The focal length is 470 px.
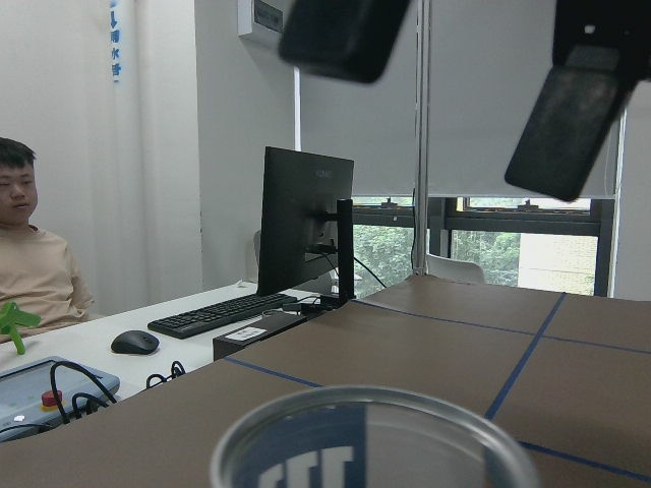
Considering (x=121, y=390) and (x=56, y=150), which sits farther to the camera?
(x=56, y=150)

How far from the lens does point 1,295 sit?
1456 millimetres

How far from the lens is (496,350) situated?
2.567 ft

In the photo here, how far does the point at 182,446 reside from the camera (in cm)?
49.5

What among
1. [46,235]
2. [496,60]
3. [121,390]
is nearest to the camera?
[121,390]

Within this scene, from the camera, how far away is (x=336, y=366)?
711 mm

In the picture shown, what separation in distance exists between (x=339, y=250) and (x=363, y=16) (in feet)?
3.421

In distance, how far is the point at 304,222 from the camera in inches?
44.42

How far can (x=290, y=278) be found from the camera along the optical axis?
3.576 ft

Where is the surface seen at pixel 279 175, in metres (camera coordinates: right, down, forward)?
(-0.098, -0.149, 0.997)

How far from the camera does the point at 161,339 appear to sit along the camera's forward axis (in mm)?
1142

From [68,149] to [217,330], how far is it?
1533 mm

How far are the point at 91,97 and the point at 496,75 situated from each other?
197.9 centimetres

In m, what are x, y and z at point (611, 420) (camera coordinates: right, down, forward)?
(0.338, 0.206, 0.555)

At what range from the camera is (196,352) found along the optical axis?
104.6 cm

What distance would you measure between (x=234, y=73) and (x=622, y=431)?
2281 mm

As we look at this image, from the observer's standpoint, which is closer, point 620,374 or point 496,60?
point 620,374

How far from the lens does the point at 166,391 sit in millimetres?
623

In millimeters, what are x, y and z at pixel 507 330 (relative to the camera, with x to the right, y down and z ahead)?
(340, 159, 885)

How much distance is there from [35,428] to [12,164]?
112.9 centimetres

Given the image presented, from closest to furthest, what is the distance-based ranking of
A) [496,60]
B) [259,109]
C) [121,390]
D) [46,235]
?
[121,390] < [46,235] < [496,60] < [259,109]

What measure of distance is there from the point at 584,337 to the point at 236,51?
2.120 metres

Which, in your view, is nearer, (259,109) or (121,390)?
(121,390)
